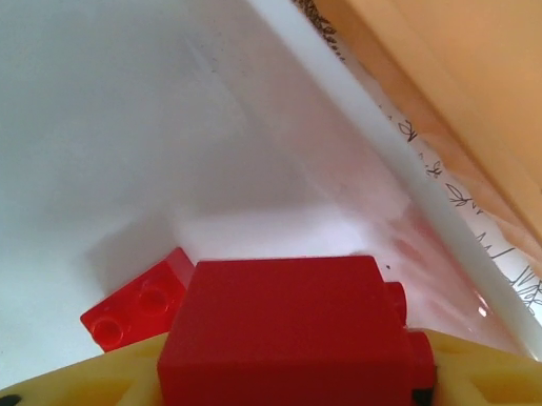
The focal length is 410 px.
Q: Depth to point (267, 279), please. (Unit: centimeters)
A: 8.1 cm
Q: Point to a red lego.
A: (289, 335)
Q: How far into the scene is point (273, 219), counting from the camera? (Unit: centimeters)
A: 13.6 cm
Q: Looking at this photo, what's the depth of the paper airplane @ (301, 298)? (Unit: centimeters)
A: I don't see a paper airplane.
